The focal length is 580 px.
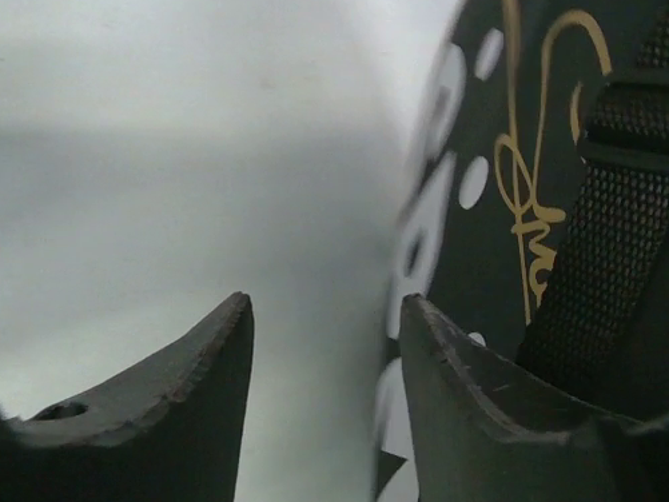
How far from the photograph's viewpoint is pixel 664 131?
10.6 centimetres

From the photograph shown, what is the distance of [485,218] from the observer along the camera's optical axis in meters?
0.178

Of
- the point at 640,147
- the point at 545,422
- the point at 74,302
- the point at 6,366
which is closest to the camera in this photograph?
the point at 545,422

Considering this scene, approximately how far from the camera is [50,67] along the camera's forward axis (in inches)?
10.60

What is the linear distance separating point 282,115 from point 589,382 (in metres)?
0.265

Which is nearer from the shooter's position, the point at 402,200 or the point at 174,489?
the point at 174,489

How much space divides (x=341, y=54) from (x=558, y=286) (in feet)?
1.048

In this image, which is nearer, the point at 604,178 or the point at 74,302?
the point at 604,178

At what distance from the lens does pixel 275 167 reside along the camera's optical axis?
32.0cm

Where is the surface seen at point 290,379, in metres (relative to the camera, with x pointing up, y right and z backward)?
(-0.060, -0.021, -0.268)

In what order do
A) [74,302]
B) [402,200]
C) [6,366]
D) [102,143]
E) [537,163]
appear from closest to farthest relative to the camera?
[537,163] → [6,366] → [74,302] → [102,143] → [402,200]

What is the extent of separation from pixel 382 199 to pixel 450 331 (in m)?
0.248

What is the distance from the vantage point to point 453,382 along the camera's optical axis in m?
0.089

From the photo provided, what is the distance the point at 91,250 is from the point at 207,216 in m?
0.059

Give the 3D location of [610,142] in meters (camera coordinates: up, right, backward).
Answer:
(0.022, 0.055, -0.115)

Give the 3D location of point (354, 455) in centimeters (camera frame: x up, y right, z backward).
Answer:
(-9.5, 0.9, -26.9)

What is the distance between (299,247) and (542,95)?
17.2 centimetres

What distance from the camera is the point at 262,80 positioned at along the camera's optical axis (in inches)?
13.57

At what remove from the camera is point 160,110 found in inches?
11.57

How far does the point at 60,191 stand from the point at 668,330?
0.232 m

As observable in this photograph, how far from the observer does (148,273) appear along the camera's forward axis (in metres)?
0.253

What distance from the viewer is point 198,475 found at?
0.091 meters

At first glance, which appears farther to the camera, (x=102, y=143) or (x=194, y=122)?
(x=194, y=122)
